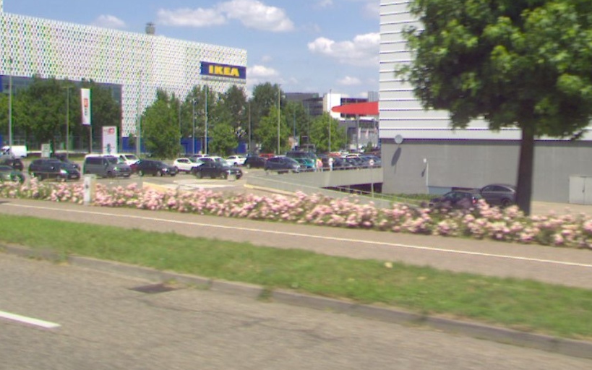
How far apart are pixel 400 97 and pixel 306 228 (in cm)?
5185

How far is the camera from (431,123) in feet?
204

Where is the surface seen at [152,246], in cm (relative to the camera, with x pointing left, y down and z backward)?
(204, 86, -1085)

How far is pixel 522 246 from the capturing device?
11.1 meters

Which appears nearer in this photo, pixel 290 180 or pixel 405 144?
pixel 290 180

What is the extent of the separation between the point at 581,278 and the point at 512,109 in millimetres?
4248

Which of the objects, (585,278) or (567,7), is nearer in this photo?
(585,278)

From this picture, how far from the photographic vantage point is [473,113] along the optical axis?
12225mm

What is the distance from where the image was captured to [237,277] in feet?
27.9

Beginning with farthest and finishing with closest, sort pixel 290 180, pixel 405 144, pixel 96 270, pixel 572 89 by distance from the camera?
1. pixel 405 144
2. pixel 290 180
3. pixel 572 89
4. pixel 96 270

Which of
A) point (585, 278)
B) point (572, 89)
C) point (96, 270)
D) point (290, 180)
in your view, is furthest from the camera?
point (290, 180)

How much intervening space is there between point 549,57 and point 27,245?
8601 mm

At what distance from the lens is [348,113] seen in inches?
2680

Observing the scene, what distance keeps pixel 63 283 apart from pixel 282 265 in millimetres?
2557

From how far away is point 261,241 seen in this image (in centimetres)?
1177

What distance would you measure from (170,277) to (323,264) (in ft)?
6.12

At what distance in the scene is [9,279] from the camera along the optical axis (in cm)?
930

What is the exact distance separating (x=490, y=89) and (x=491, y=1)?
1.42m

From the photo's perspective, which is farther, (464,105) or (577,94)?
(464,105)

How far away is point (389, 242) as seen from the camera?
11.5 m

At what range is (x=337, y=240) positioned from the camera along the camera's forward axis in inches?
463

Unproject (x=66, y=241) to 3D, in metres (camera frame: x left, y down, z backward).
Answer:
(3.33, 0.79, -11.17)

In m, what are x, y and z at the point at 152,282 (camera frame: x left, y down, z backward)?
(1.70, 1.13, -9.05)
